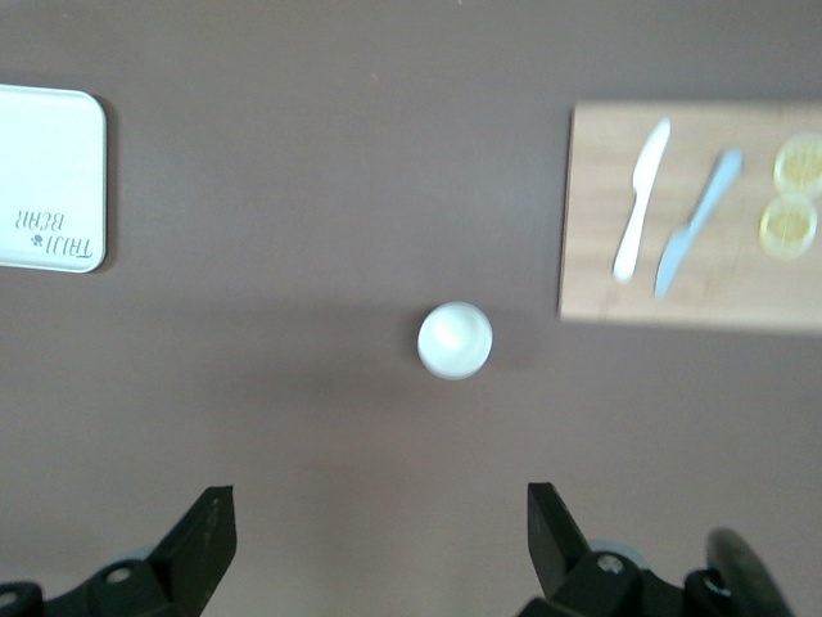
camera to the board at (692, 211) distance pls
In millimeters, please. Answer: The distance from the camera to the board at (692, 211) is 555 millimeters.
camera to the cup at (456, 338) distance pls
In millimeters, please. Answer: The distance from the camera to the cup at (456, 338) is 560 millimeters.
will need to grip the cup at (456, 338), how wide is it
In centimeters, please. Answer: The cup at (456, 338) has a width of 8.1 centimeters.
